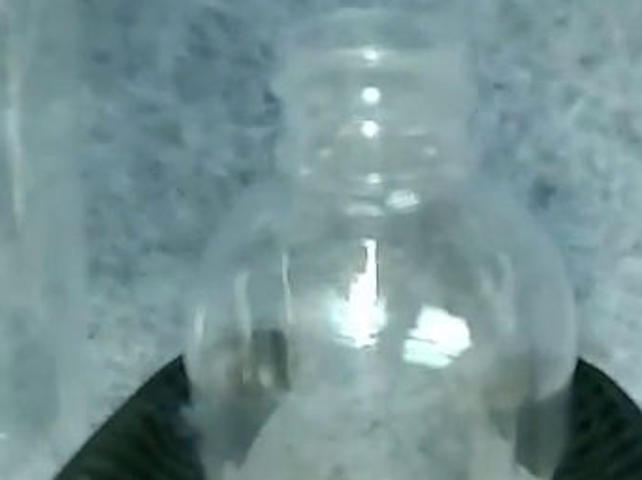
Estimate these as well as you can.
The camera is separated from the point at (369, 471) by 0.117 meters.
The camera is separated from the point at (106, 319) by 0.130 meters.
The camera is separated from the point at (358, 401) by 0.115 meters.
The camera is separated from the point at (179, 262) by 0.121 meters.
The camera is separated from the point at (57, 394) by 0.139 meters.
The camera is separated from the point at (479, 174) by 0.101 meters.
